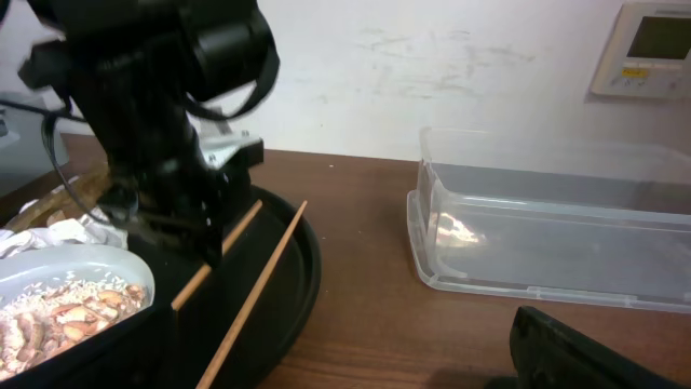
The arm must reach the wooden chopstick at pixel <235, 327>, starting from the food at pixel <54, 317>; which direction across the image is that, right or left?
Right
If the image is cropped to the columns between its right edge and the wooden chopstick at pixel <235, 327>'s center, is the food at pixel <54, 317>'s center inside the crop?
No
